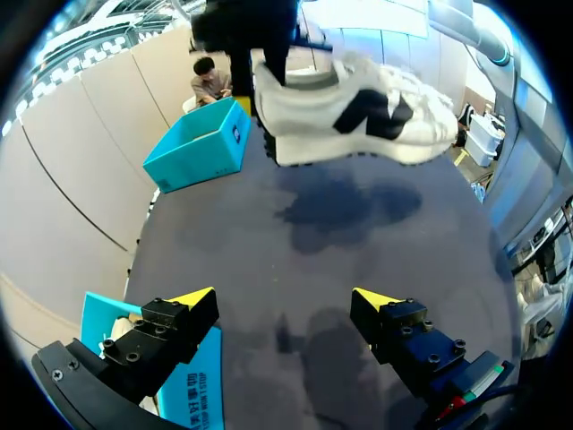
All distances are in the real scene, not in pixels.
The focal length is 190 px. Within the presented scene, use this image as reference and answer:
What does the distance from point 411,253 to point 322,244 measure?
0.558 ft

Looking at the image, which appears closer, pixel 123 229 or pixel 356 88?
pixel 356 88

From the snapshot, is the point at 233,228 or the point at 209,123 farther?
the point at 209,123

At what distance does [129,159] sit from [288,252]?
2.05 meters

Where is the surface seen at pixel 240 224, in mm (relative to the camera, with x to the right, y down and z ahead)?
(-97, 10, 407)

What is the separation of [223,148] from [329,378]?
0.54m

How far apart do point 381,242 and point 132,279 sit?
621 mm

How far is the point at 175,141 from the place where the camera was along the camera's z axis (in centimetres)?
62.4

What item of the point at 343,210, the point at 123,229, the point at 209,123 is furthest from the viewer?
the point at 123,229

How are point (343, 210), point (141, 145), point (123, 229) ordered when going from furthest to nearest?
1. point (141, 145)
2. point (123, 229)
3. point (343, 210)

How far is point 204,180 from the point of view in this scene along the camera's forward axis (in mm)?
537

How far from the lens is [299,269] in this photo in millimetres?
321

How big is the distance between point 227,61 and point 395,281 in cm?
263.0

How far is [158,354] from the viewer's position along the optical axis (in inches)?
1.64

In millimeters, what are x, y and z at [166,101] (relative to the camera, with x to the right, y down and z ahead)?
(-1498, -1501, 1714)

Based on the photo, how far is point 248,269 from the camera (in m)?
0.34

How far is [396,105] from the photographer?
14.9cm

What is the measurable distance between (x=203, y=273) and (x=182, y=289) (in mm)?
64

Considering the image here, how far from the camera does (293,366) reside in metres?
0.22

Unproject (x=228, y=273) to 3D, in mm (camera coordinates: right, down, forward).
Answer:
(-107, 103, 342)

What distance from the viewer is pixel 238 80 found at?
0.16 metres

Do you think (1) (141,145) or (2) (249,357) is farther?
(1) (141,145)

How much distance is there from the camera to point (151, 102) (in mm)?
1574
